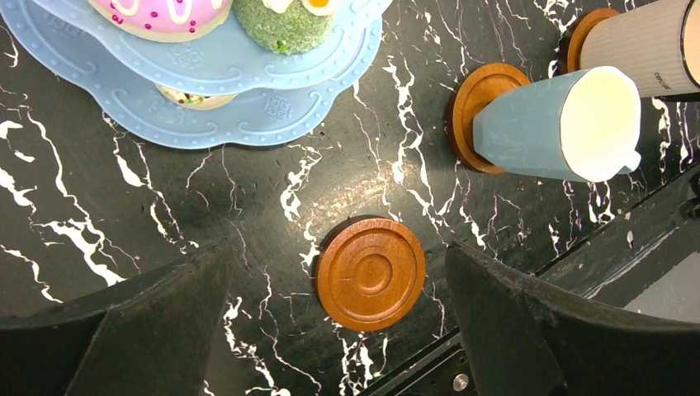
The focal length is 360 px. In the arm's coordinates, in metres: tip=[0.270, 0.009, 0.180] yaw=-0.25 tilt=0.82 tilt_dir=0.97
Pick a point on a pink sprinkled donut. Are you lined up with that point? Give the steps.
Pink sprinkled donut: at (166, 21)
Spot straight below the gripper: (272, 199)
Error right in the picture ≈ -0.064 m
Error up in the picture ≈ 0.092 m
Picture right, in the arm's axes = (cos(yaw), sin(yaw)) = (cos(-0.25), sin(-0.25)) = (0.969, -0.247)
Picture up, in the arm's axes = (-sin(yaw), cos(yaw)) = (0.247, 0.969)
Move = error right × picture right + error up × picture up = -0.064 × (0.969, -0.247) + 0.092 × (0.247, 0.969) = (-0.039, 0.105) m
New position = tip + move = (0.270, 0.009) + (-0.039, 0.105) = (0.231, 0.114) m
Distance to move = √((-0.039)² + 0.105²) = 0.112 m
Lined up (within 0.02 m)? 0.112 ≥ 0.02, so no
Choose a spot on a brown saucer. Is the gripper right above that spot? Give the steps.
Brown saucer: at (371, 272)
Spot straight below the gripper: (272, 199)
Error right in the picture ≈ 0.091 m
Error up in the picture ≈ -0.073 m
Picture right, in the arm's axes = (cos(yaw), sin(yaw)) = (cos(-0.25), sin(-0.25)) = (0.969, -0.247)
Picture up, in the arm's axes = (-sin(yaw), cos(yaw)) = (0.247, 0.969)
Move = error right × picture right + error up × picture up = 0.091 × (0.969, -0.247) + (-0.073) × (0.247, 0.969) = (0.070, -0.093) m
New position = tip + move = (0.270, 0.009) + (0.070, -0.093) = (0.340, -0.084) m
Distance to move = √(0.070² + (-0.093)²) = 0.116 m
Lined up (within 0.02 m)? 0.116 ≥ 0.02, so no
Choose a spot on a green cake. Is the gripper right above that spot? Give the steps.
Green cake: at (290, 32)
Spot straight below the gripper: (272, 199)
Error right in the picture ≈ -0.009 m (measured in the arm's xy plane; from this camera angle, the point appears right of the landing spot)
Error up in the picture ≈ 0.098 m
Picture right, in the arm's axes = (cos(yaw), sin(yaw)) = (cos(-0.25), sin(-0.25)) = (0.969, -0.247)
Picture up, in the arm's axes = (-sin(yaw), cos(yaw)) = (0.247, 0.969)
Move = error right × picture right + error up × picture up = -0.009 × (0.969, -0.247) + 0.098 × (0.247, 0.969) = (0.015, 0.097) m
New position = tip + move = (0.270, 0.009) + (0.015, 0.097) = (0.285, 0.106) m
Distance to move = √(0.015² + 0.097²) = 0.098 m
Lined up (within 0.02 m)? 0.098 ≥ 0.02, so no
